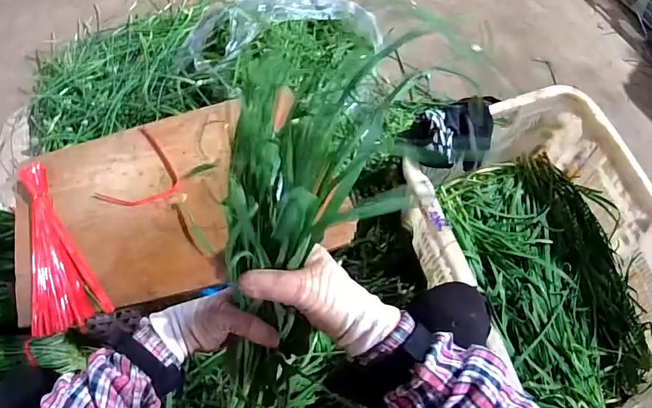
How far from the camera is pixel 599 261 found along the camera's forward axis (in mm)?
837

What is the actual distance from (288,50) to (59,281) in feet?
2.338

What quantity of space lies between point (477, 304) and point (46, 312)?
2.081 ft

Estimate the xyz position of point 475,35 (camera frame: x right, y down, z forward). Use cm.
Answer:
(51.6, -53.6, 137.9)

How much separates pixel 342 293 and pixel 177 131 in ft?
1.907

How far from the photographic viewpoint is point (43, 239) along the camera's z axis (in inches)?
26.33

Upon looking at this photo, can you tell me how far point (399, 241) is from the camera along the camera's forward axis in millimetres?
969

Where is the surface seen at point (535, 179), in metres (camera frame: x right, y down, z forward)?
(0.467, -0.037, 0.925)

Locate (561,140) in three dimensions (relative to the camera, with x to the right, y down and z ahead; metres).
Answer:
(0.544, -0.120, 0.928)

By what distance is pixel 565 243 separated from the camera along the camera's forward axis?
2.837ft

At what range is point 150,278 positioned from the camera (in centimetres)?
68.4

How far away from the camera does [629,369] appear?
718 millimetres

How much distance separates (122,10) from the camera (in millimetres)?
1445

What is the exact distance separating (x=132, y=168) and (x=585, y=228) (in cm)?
94.3

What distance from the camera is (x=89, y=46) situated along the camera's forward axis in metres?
1.309

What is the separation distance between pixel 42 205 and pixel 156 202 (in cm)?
22.0

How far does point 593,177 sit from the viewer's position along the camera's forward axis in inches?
33.75
